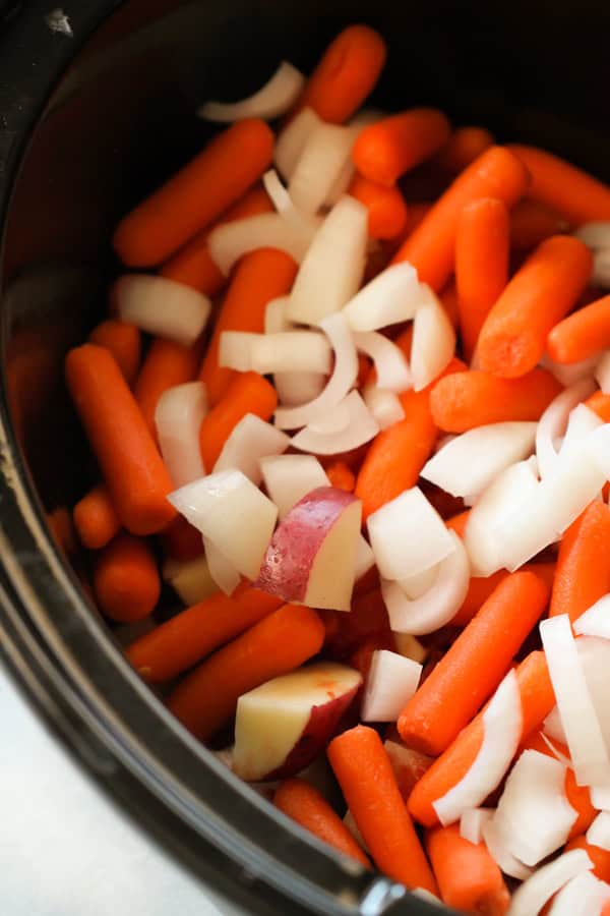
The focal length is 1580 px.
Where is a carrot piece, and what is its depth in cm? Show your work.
Position in the image: (120, 440)
Edge pixels: (81, 346), (157, 529)
Size in pixels = √((157 − 81)² + (529 − 346)²) = 198 px
Real size ≈ 5.1 cm
Depth = focal length × real size ÷ size in pixels = 1580 × 5.1 ÷ 198 = 40.7 cm
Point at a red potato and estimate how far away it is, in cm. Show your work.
Position in the image: (291, 720)
Edge pixels: (234, 771), (350, 668)
Size in pixels = √((350 − 234)² + (771 − 668)²) = 155 px
Real size ≈ 3.7 cm
Depth = focal length × real size ÷ size in pixels = 1580 × 3.7 ÷ 155 = 37.7 cm
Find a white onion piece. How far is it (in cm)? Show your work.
Position in the image: (487, 754)
Edge pixels: (444, 825), (515, 675)
Size in pixels = √((515 − 444)² + (825 − 675)²) = 166 px
Real size ≈ 3.9 cm
Depth = focal length × real size ÷ size in pixels = 1580 × 3.9 ÷ 166 = 37.1 cm
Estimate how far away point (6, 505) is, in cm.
33.5
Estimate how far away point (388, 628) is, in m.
0.407
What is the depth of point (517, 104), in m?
0.468
